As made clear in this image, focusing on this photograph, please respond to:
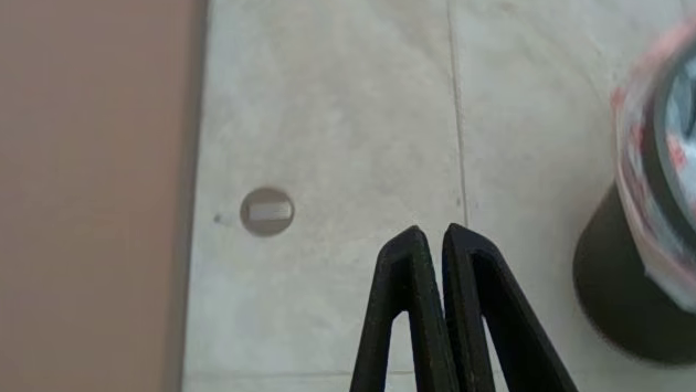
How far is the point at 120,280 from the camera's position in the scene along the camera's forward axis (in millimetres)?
586

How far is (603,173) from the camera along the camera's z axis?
848mm

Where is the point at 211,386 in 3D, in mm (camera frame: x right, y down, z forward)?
(-139, 192, 710)

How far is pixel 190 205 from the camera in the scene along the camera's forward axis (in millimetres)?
795

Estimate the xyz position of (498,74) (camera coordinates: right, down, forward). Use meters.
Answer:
(0.188, -0.150, 0.916)

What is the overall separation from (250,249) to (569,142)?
1.317 ft

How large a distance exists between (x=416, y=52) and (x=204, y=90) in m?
0.27

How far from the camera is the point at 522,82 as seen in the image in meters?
0.91

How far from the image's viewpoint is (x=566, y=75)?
91.8 centimetres

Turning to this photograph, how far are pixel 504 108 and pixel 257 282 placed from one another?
1.218 feet

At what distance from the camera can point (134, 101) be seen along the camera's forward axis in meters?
0.68

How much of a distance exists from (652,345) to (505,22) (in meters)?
0.47

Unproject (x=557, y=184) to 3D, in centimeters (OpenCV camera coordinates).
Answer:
(24.2, -1.3, 83.0)

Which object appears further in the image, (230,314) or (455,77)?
(455,77)

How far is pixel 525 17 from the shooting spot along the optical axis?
965mm

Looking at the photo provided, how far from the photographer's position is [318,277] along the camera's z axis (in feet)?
2.52

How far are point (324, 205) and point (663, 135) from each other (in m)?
0.39

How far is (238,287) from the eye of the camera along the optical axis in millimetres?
762

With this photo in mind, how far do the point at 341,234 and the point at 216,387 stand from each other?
0.21 m
